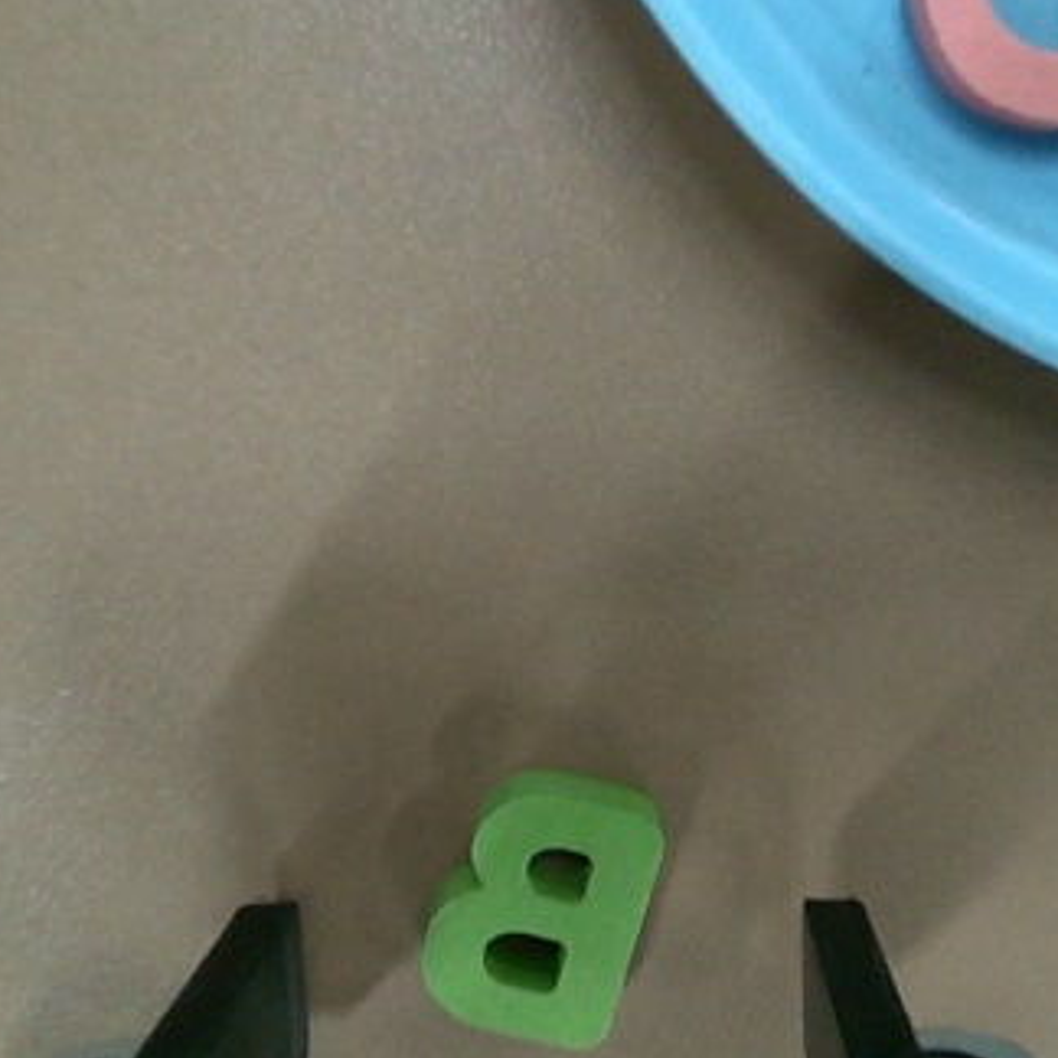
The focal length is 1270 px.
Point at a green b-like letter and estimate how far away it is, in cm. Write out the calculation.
Pixel: (537, 929)
Opposite edges: (500, 1034), (581, 778)
Span in the image = √((581 - 500)² + (1034 - 778)²) = 269 px
Physical span ≈ 3.3 cm
Distance = focal length · physical span / span in the image = 1270 · 3.3 / 269 = 15.6 cm
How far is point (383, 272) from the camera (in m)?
0.145
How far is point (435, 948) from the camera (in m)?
0.150
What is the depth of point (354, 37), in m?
0.141
